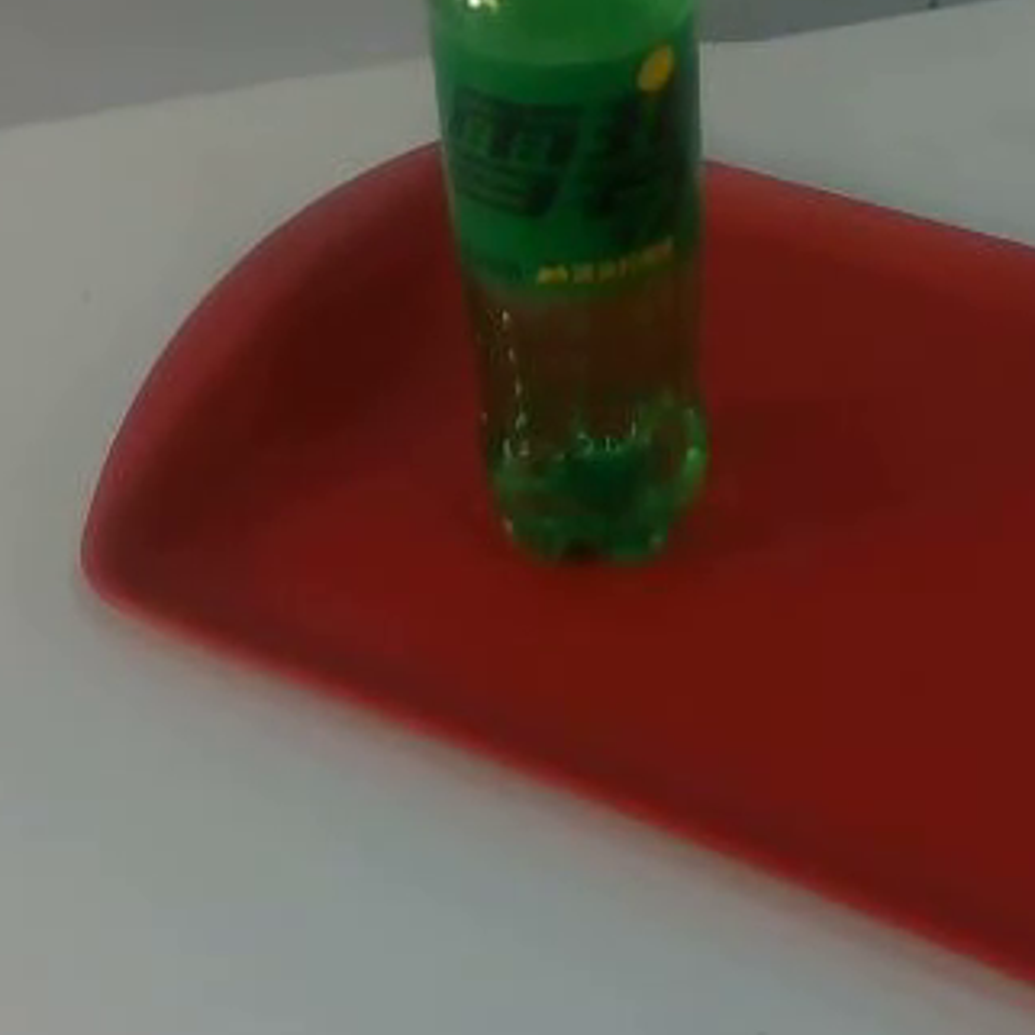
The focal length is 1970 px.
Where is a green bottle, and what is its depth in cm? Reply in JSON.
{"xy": [569, 88], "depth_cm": 43.7}
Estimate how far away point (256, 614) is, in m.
0.546
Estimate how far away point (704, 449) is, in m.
0.557
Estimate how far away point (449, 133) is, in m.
0.464
